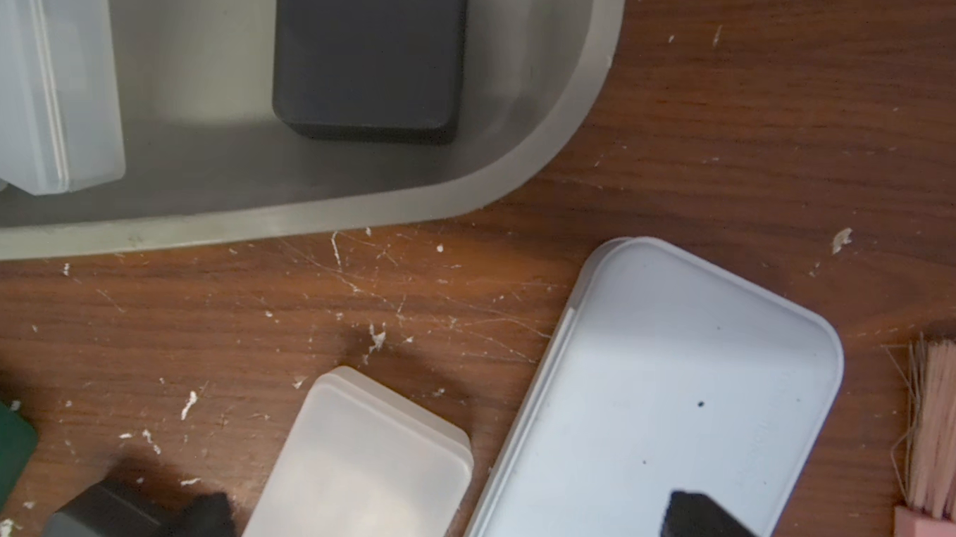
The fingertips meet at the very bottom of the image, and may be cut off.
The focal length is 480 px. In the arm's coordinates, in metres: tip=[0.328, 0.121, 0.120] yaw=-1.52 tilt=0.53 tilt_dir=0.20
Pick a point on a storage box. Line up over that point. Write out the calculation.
Storage box: pixel (170, 229)
Going straight down, the gripper lands at: (445, 398)
Offset right in the picture: about -0.078 m
Offset up in the picture: about 0.060 m
Picture right, in the arm's axes = (cos(yaw), sin(yaw)) = (cos(-1.52), sin(-1.52)) = (0.051, -0.999)
Picture up, in the arm's axes = (-sin(yaw), cos(yaw)) = (0.999, 0.051)
Move = offset right * picture right + offset up * picture up = -0.078 * (0.051, -0.999) + 0.060 * (0.999, 0.051) = (0.056, 0.081) m
Goal = tip + move = (0.328, 0.121) + (0.056, 0.081) = (0.384, 0.202) m
Distance to move = sqrt(0.056^2 + 0.081^2) = 0.098 m
Lined up already (within 0.02 m)? 0.098 >= 0.02, so no
